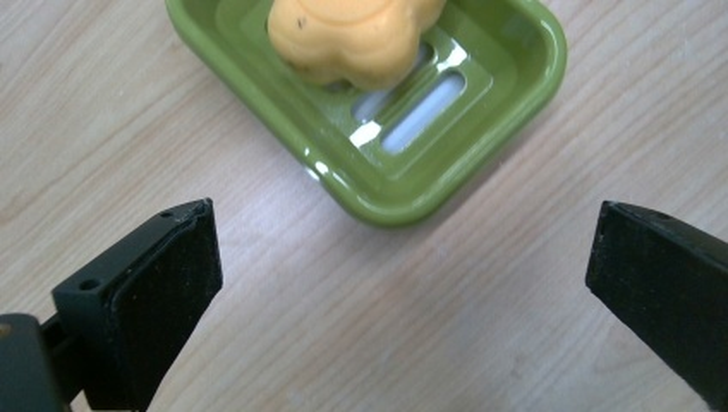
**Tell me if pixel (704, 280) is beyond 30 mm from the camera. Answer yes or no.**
Yes.

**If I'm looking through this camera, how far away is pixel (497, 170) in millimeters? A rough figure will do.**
154 mm.

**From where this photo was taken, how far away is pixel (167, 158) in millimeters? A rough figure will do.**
168 mm.

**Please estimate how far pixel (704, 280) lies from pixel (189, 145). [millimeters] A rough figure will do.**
176 mm.

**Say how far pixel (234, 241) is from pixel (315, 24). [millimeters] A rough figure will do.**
95 mm.

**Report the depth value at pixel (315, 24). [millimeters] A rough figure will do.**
116 mm.

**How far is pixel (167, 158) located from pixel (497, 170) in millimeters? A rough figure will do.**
145 mm.

